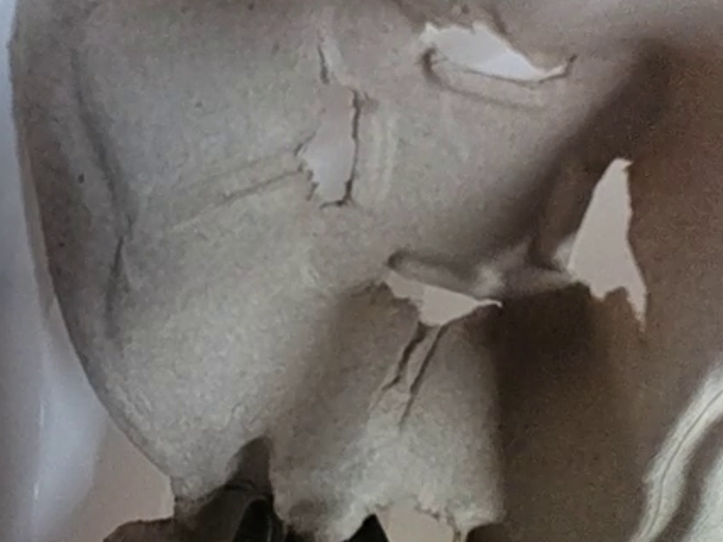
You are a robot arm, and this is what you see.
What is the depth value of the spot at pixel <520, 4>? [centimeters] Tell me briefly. Approximately 6.2 cm.
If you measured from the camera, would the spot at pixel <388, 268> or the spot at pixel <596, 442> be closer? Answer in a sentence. The closer one is the spot at pixel <596, 442>.
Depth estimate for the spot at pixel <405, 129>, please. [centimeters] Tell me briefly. Maybe 8.4 cm.
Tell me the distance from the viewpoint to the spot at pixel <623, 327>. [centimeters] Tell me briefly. Approximately 7.8 cm.
